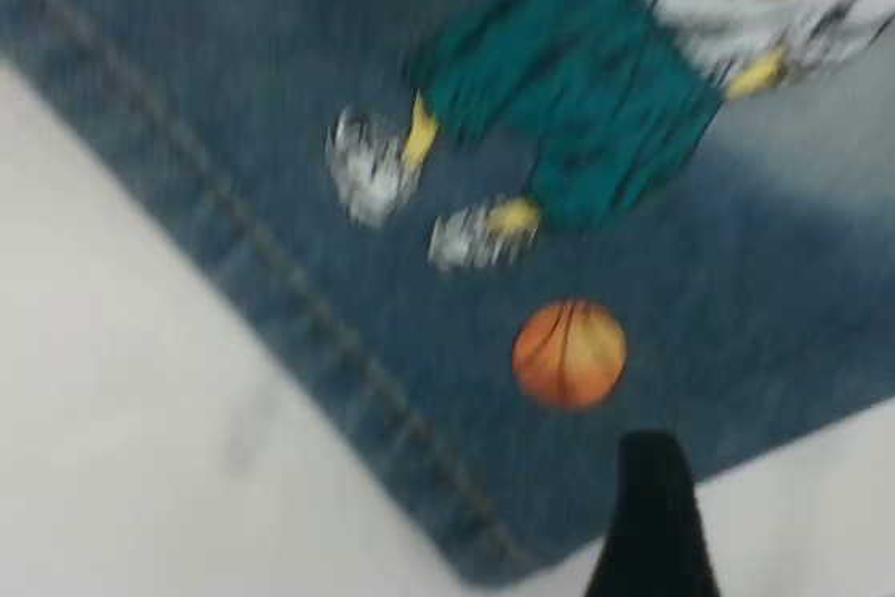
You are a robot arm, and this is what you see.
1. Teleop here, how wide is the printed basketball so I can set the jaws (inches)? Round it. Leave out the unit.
1
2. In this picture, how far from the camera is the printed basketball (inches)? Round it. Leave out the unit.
9
